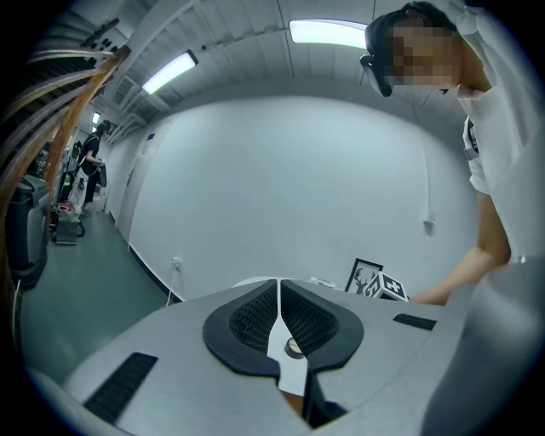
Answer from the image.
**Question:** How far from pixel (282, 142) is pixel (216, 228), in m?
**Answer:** 0.785 metres

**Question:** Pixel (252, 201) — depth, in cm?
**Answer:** 84.2 centimetres

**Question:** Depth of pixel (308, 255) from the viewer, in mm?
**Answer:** 720 millimetres

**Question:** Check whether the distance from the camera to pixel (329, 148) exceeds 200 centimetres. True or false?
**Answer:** False

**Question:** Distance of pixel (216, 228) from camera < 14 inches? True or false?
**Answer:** False

